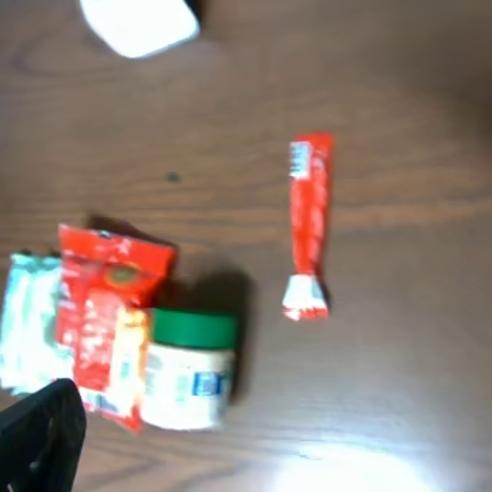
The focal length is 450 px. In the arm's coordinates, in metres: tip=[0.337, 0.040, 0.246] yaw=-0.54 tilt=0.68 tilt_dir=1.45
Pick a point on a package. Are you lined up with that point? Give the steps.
Package: pixel (35, 362)
Where the gripper would land if lowered vertically: (404, 352)
Offset right in the picture ≈ -0.327 m
Offset up in the picture ≈ -0.014 m
Picture right, in the arm's axes = (cos(yaw), sin(yaw)) = (cos(-0.54), sin(-0.54)) = (0.858, -0.514)
Picture up, in the arm's axes = (-sin(yaw), cos(yaw)) = (0.514, 0.858)
Move = offset right × picture right + offset up × picture up = -0.327 × (0.858, -0.514) + (-0.014) × (0.514, 0.858) = (-0.288, 0.156) m
New position = tip + move = (0.337, 0.040) + (-0.288, 0.156) = (0.049, 0.196) m
Distance to move = √((-0.288)² + 0.156²) = 0.328 m
Lined up (within 0.02 m)? 0.328 ≥ 0.02, so no
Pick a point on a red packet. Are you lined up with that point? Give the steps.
Red packet: pixel (304, 303)
Where the gripper would land if lowered vertically: (404, 352)
Offset right in the picture ≈ -0.075 m
Offset up in the picture ≈ 0.038 m
Picture right, in the arm's axes = (cos(yaw), sin(yaw)) = (cos(-0.54), sin(-0.54)) = (0.858, -0.514)
Picture up, in the arm's axes = (-sin(yaw), cos(yaw)) = (0.514, 0.858)
Move = offset right × picture right + offset up × picture up = -0.075 × (0.858, -0.514) + 0.038 × (0.514, 0.858) = (-0.045, 0.071) m
New position = tip + move = (0.337, 0.040) + (-0.045, 0.071) = (0.292, 0.111) m
Distance to move = √((-0.045)² + 0.071²) = 0.084 m
Lined up (within 0.02 m)? 0.084 ≥ 0.02, so no
